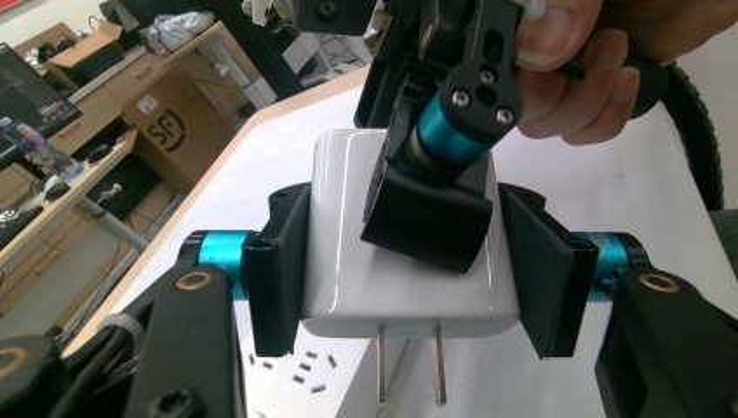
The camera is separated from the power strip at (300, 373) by 19 centimeters.
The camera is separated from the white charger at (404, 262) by 9 centimeters.
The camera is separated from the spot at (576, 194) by 22 centimeters.
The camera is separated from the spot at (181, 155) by 246 centimeters.
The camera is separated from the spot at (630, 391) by 7 centimeters.
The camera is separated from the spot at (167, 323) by 6 centimeters.
